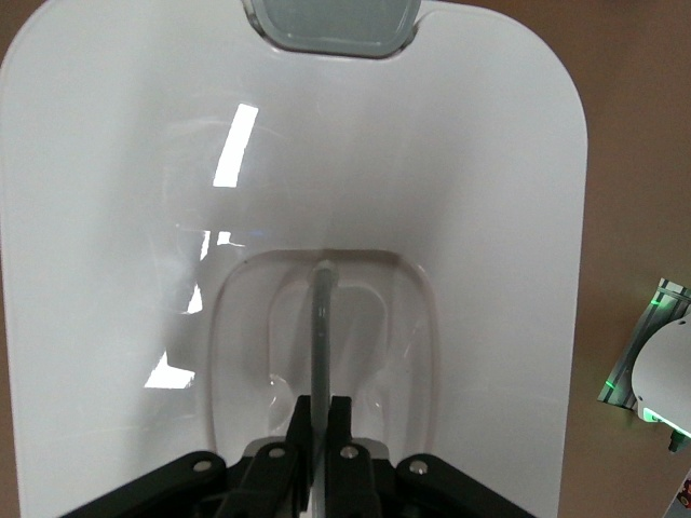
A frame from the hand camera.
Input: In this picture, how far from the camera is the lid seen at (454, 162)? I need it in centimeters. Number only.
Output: 22
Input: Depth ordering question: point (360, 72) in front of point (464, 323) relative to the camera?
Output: Yes
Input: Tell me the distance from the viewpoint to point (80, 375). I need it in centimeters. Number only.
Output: 19
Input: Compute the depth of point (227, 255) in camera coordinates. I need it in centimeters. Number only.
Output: 21
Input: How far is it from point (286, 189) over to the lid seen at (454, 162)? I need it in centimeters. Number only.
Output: 9
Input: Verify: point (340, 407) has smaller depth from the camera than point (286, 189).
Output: Yes
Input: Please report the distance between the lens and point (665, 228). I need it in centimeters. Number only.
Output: 44
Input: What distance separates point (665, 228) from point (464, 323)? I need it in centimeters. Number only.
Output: 33
